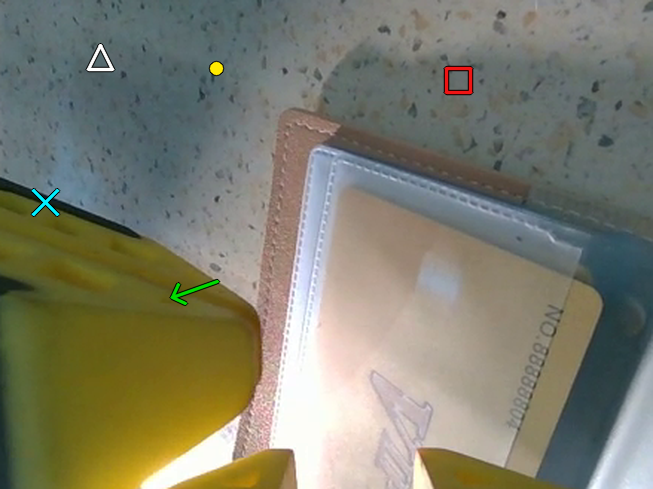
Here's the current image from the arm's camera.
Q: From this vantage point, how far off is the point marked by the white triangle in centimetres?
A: 18.4 centimetres
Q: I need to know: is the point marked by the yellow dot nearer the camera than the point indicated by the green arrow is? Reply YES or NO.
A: NO
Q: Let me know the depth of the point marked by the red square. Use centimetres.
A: 10.8 centimetres
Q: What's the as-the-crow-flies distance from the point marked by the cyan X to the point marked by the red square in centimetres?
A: 8.2 centimetres
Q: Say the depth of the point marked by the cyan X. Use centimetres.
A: 11.5 centimetres
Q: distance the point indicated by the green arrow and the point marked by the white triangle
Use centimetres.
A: 12.5 centimetres
